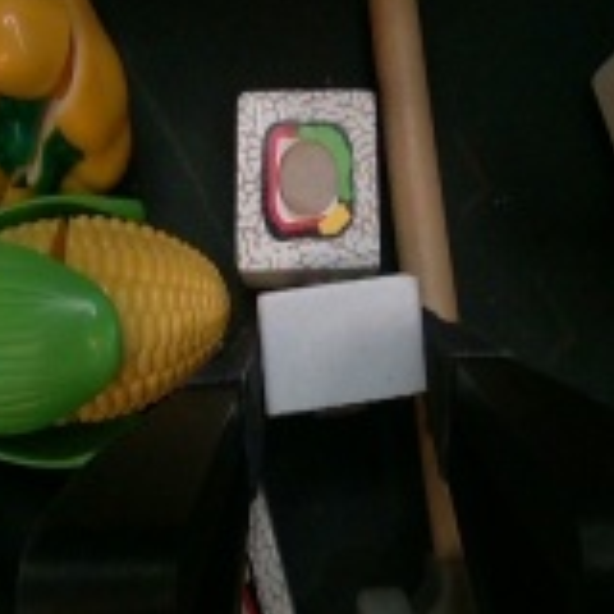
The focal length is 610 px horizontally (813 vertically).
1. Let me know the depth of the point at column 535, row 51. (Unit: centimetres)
19.2 cm.
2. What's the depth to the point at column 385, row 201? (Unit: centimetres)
18.0 cm.
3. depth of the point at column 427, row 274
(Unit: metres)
0.165 m.
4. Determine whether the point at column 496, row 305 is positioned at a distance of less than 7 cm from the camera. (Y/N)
N.
